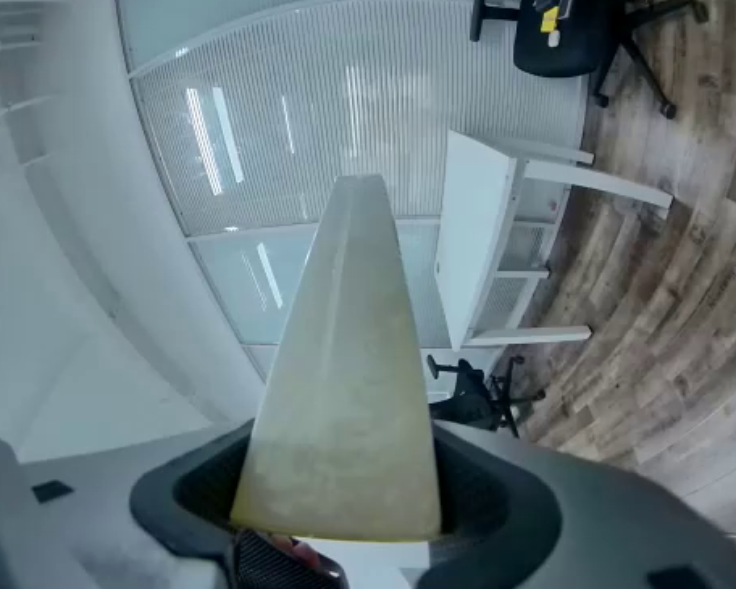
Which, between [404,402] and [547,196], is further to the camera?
[547,196]

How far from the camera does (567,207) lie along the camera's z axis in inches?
43.63

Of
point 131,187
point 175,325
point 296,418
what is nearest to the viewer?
point 296,418

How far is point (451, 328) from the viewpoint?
3.551ft

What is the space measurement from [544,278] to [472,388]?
2.741 ft

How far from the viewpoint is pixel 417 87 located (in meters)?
0.842

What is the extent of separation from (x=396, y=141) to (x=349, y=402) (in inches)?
46.39

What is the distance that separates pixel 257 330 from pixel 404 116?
176.2 centimetres

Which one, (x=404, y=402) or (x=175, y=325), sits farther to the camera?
(x=175, y=325)

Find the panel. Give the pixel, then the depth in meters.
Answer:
[349,363], 0.102 meters

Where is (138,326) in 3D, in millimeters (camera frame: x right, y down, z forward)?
(-2266, 325, 1814)

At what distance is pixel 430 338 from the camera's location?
1.817m

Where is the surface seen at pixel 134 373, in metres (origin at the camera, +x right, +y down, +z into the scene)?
(-2.233, 0.777, 1.696)

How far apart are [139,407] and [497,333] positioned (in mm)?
3062

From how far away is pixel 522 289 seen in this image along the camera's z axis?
4.853 feet

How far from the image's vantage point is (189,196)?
1150mm

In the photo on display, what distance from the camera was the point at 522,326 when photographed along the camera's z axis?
5.292 ft

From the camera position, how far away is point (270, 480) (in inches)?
2.66
